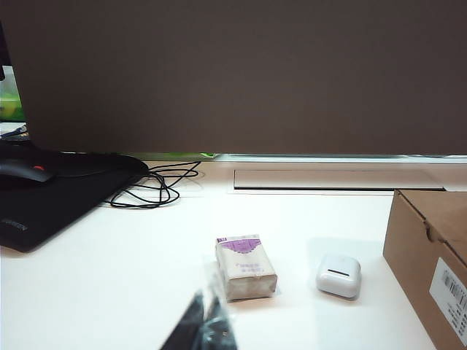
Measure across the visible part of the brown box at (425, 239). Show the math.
Physical size ≈ 13.9 cm
Opposite edges: (425, 191), (425, 327)
Size in pixels = 327 − 191 = 136 px
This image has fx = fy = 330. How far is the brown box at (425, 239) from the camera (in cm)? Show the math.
Depth = focal length × physical size ÷ size in pixels = 330 × 13.9 ÷ 136 = 33.7 cm
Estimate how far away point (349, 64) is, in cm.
59.4
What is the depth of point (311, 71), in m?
0.600
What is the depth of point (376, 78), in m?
0.606
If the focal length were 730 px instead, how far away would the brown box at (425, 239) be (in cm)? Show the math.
Depth = focal length × physical size ÷ size in pixels = 730 × 13.9 ÷ 136 = 74.6 cm
